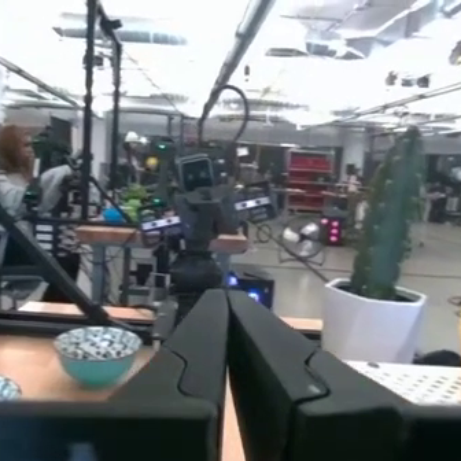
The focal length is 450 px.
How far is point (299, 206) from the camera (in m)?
5.063
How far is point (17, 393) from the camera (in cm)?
51.0
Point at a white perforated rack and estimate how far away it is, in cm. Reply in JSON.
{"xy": [427, 384], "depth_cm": 38.1}
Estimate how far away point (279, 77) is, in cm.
488.4
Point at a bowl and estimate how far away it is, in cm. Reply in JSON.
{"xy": [95, 345], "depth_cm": 71.0}
